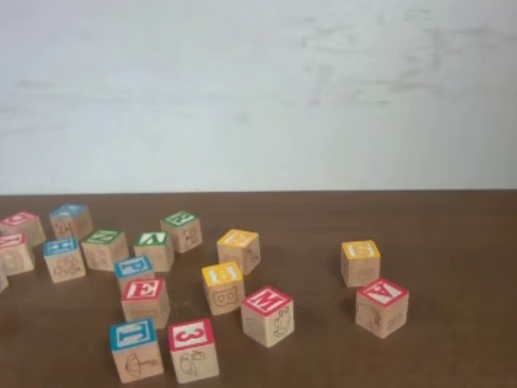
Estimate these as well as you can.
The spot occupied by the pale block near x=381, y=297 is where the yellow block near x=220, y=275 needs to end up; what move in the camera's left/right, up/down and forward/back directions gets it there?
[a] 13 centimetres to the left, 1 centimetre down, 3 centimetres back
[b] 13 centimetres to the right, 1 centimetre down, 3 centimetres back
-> b
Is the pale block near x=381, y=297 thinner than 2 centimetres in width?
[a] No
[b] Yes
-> a
